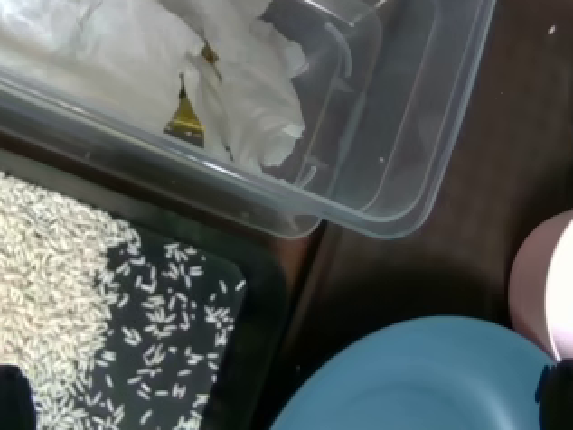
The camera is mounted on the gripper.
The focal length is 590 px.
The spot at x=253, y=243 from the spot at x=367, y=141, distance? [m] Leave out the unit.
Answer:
0.077
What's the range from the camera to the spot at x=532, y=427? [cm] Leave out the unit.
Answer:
33.0
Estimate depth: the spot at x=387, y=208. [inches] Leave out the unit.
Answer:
9.2
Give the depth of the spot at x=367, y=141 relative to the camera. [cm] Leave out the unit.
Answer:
29.6
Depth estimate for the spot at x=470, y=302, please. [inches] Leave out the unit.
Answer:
13.6
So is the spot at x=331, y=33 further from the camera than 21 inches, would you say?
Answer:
No
